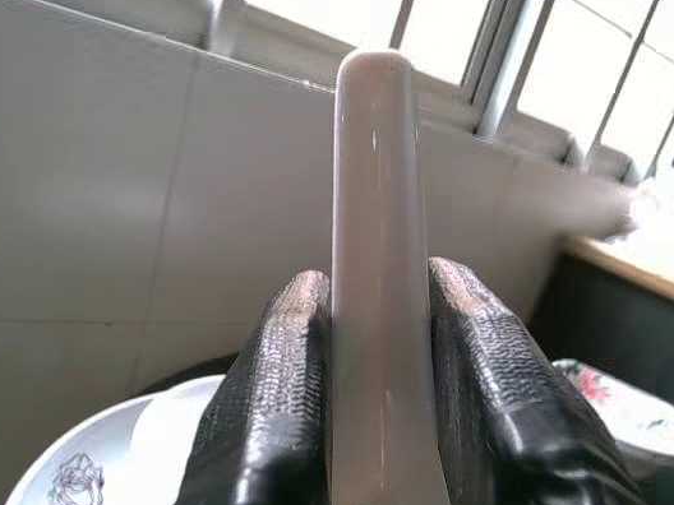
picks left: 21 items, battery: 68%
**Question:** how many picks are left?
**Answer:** There are 21 items left to pick.

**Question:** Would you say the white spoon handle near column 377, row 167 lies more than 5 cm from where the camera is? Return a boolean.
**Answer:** true

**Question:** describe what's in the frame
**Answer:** Two black textured gripper fingers hold a long, glossy greyish-beige piece upright, with a white dish at lower left, a floral-patterned item at right, and a tiled wall and windows behind.

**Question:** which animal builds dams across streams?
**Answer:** The beaver

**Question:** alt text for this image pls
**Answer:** Black gripper fingers holding a smooth, rounded-end pale bar in front of a tiled wall.

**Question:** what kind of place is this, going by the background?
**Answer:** It's an indoor space with a light tiled wall and bright windows above it.

